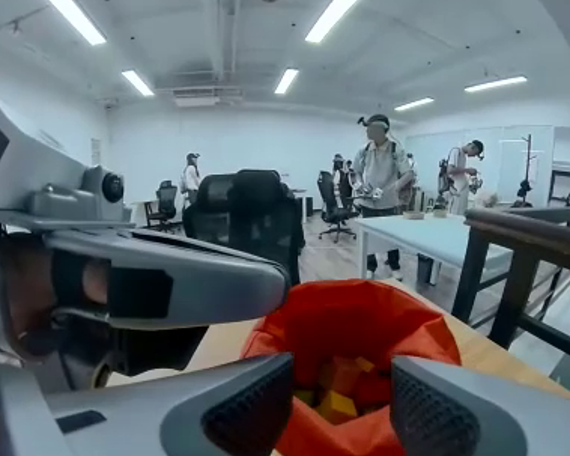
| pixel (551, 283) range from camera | 84.7 cm. |
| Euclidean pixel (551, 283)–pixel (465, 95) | 489.1 cm. |
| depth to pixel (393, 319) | 19.9 cm. |
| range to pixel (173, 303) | 8.6 cm. |
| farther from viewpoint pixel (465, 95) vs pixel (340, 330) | Pixel (465, 95). |
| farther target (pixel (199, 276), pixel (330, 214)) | Pixel (330, 214). |
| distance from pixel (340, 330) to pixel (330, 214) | 365.2 cm. |
